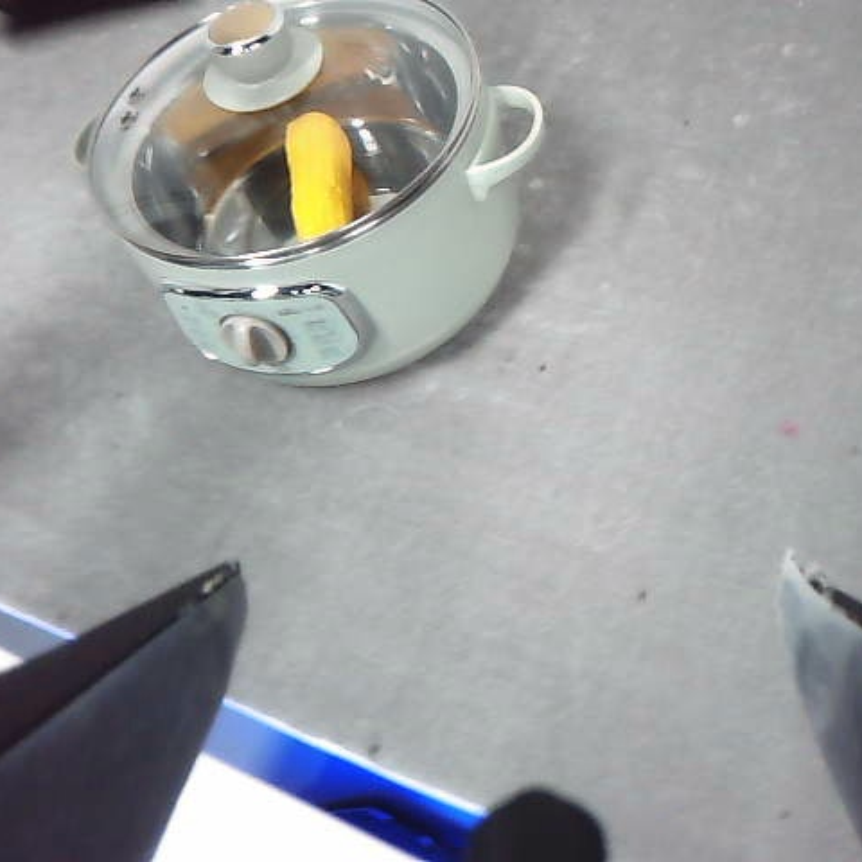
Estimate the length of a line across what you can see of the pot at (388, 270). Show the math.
Actual size ≈ 25.1 cm
Edge pixels: (177, 322), (466, 32)
Apparent size = √((466 - 177)² + (322 - 32)²) = 409 px
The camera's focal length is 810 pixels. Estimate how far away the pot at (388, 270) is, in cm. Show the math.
Depth = focal length · actual size / apparent size = 810 · 25.1 / 409 = 49.7 cm
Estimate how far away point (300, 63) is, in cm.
45.4
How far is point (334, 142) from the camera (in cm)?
55.4
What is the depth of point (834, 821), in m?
0.377
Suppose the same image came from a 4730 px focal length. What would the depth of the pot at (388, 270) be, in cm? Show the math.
Depth = focal length · actual size / apparent size = 4730 · 25.1 / 409 = 290.3 cm
